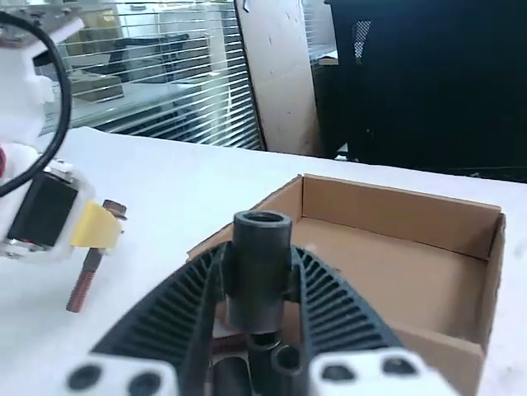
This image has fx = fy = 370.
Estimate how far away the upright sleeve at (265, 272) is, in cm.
12.3
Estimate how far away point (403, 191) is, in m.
0.285
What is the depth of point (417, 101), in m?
0.606
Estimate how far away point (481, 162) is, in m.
0.576
